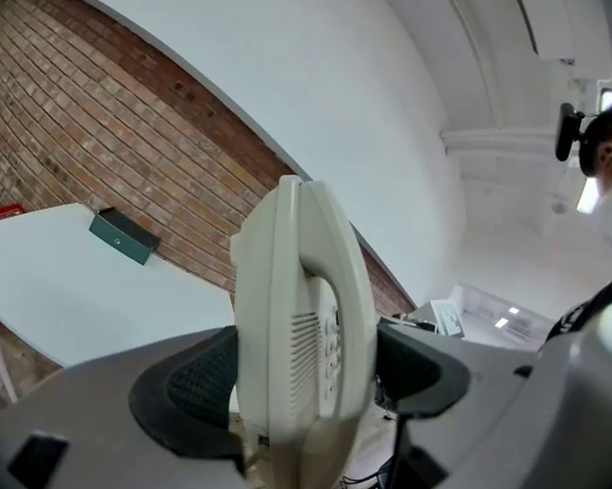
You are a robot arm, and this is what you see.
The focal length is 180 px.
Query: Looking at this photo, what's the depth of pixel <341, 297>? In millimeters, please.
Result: I'd estimate 70 mm.
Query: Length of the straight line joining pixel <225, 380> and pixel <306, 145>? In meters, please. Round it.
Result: The distance is about 0.81 m.
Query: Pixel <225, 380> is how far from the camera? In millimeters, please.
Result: 65 mm, roughly.
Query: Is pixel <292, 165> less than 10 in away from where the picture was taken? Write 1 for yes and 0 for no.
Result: 0
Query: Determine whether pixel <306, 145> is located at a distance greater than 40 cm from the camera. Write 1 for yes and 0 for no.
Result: 1
